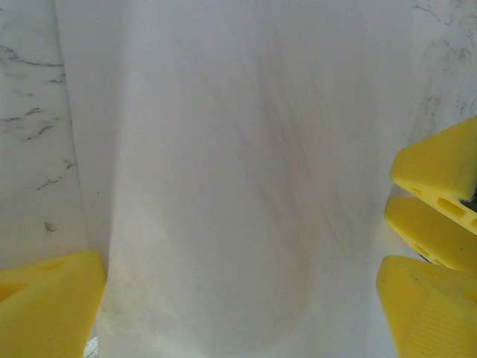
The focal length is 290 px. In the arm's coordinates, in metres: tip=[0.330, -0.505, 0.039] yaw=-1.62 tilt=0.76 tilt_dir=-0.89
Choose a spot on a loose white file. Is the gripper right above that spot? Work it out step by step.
Loose white file: pixel (247, 149)
Spot straight below the gripper: (206, 251)
Gap right in the image ≈ 0.019 m
Gap up in the image ≈ 0.041 m
Image right, in the arm's axes = (cos(yaw), sin(yaw)) = (cos(-1.62), sin(-1.62)) = (-0.049, -0.999)
Image up, in the arm's axes = (-sin(yaw), cos(yaw)) = (0.999, -0.049)
Move = gap right · image right + gap up · image up = 0.019 · (-0.049, -0.999) + 0.041 · (0.999, -0.049) = (0.040, -0.021) m
Target = tip + move = (0.330, -0.505) + (0.040, -0.021) = (0.370, -0.526) m
Length of the move = √(0.040² + (-0.021)²) = 0.045 m
Lined up (within 0.02 m)? 0.045 ≥ 0.02, so no
